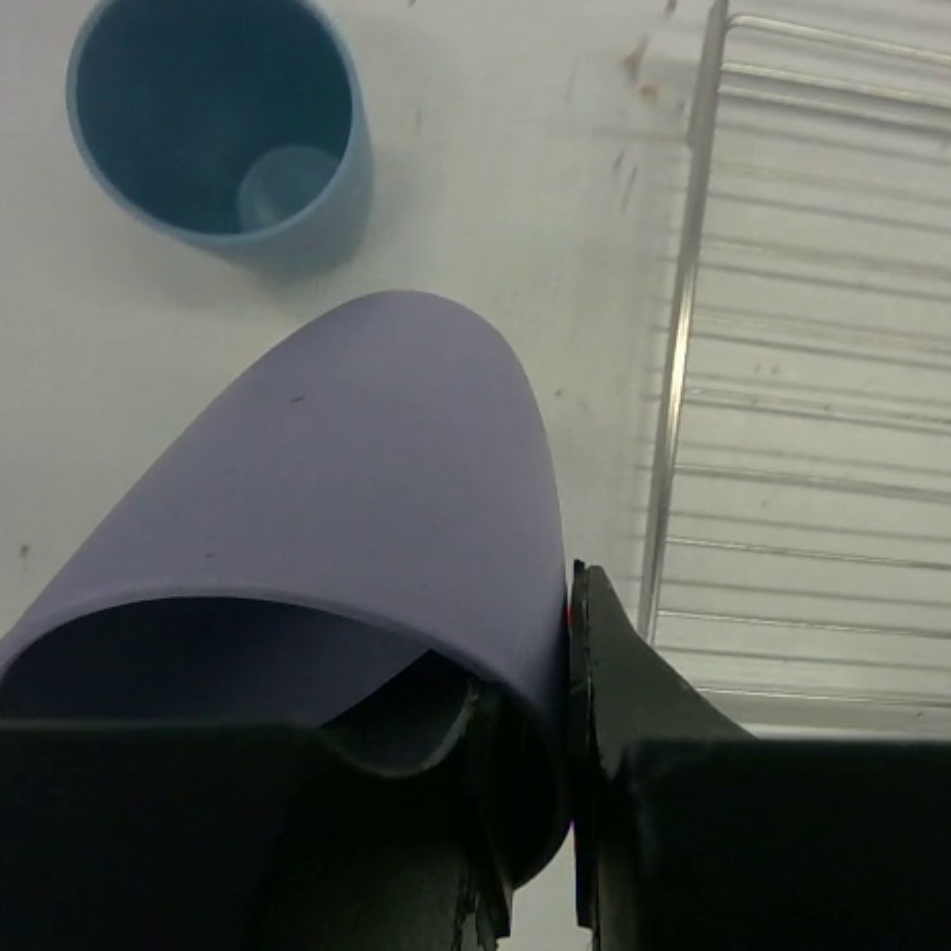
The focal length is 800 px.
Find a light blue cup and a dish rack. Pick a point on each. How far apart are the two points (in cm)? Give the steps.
Light blue cup: at (216, 103), depth ≈ 27.2 cm
Dish rack: at (939, 517), depth ≈ 36.3 cm
Offset in the image plane ≈ 32.3 cm
Depth offset = 36.3 - 27.2 = 9.1 cm
Total distance = sqrt(offset in the image plane^2 + depth offset^2) = sqrt(32.3^2 + 9.1^2) = 33.6 cm
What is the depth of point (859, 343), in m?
0.355
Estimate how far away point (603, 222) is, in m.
0.338
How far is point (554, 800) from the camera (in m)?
0.104
